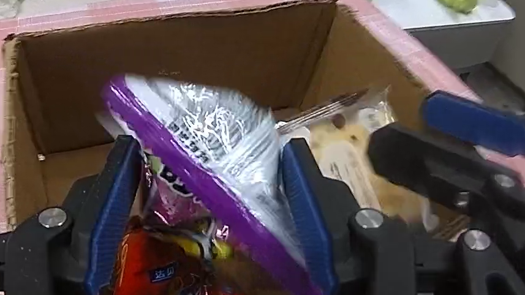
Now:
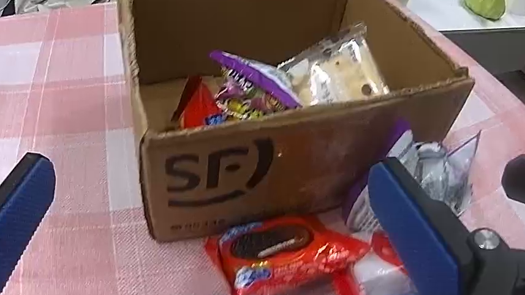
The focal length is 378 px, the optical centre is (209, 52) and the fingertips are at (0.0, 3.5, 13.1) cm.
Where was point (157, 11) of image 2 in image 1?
[60, 66]
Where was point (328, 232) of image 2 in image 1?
out of view
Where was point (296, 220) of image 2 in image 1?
out of view
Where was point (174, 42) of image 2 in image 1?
[89, 101]
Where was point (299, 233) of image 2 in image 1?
out of view
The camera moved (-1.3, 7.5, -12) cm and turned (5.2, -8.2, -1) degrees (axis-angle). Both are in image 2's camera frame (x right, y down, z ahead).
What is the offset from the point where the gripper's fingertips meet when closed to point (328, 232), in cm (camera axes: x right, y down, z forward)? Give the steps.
Same point in image 1: out of view, so can't triangulate
Depth by eye ≈ 24.2 cm
Right of the camera ≈ 8.6 cm
Down from the camera ≈ 13.1 cm
Offset = (right, down, depth) - fingertips = (8.6, 13.1, 24.2) - (0.0, 3.5, 13.1) = (8.6, 9.6, 11.1) cm
Would the fingertips close on that exact spot? no
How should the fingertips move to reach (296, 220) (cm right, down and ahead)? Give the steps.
Same point in image 1: out of view, so can't triangulate
Depth by eye ≈ 26.2 cm
Right of the camera ≈ 6.6 cm
Down from the camera ≈ 12.8 cm
Offset = (right, down, depth) - fingertips = (6.6, 12.8, 26.2) - (0.0, 3.5, 13.1) = (6.6, 9.3, 13.1) cm
Would the fingertips close on that exact spot? no
